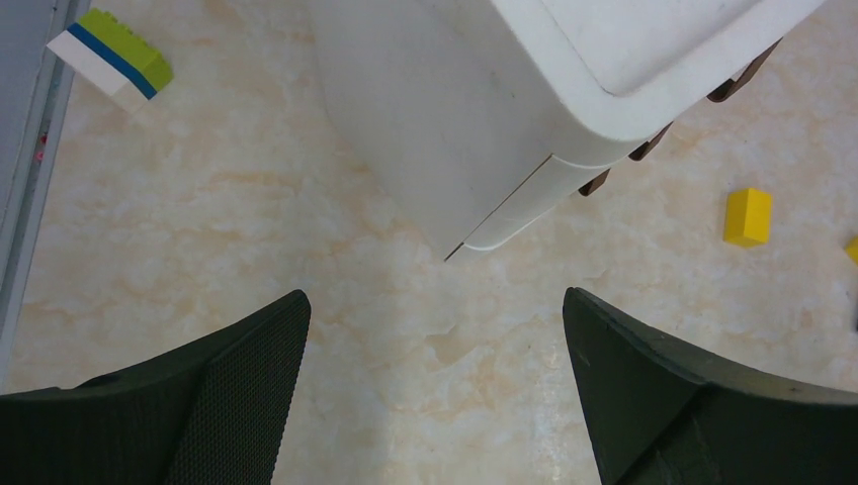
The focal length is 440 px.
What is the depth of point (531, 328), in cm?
37.5
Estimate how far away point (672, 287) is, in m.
0.403
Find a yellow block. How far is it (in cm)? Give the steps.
Position in the image: (749, 202)
Edges: (745, 247), (751, 187)
Apparent size = √((751 - 745)² + (247 - 187)²) = 60 px
Actual size ≈ 5.6 cm
Depth = focal length × actual size / apparent size = 440 × 5.6 / 60 = 41.1 cm
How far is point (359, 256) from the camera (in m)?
0.366
